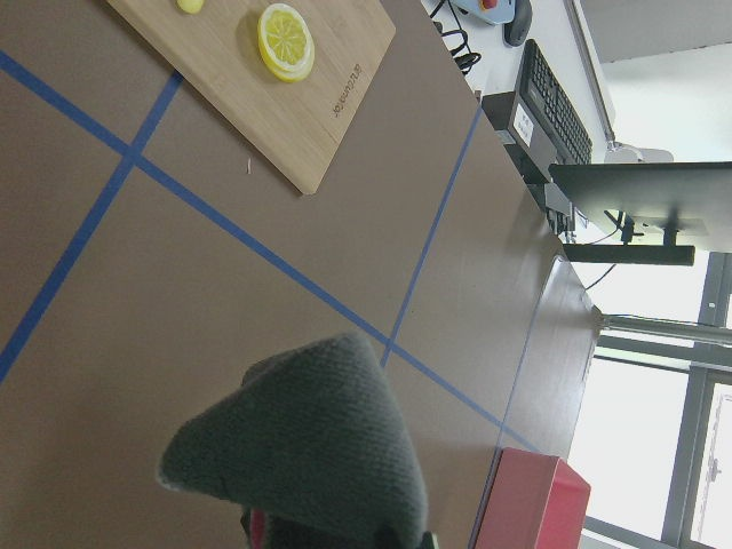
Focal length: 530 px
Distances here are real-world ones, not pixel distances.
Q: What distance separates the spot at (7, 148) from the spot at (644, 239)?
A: ~117 centimetres
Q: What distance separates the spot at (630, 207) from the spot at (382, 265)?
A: ~60 centimetres
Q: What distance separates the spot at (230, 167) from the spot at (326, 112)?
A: ~13 centimetres
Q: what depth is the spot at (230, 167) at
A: ~48 centimetres
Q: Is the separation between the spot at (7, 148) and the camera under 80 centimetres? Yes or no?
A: yes
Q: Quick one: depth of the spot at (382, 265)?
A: ~66 centimetres
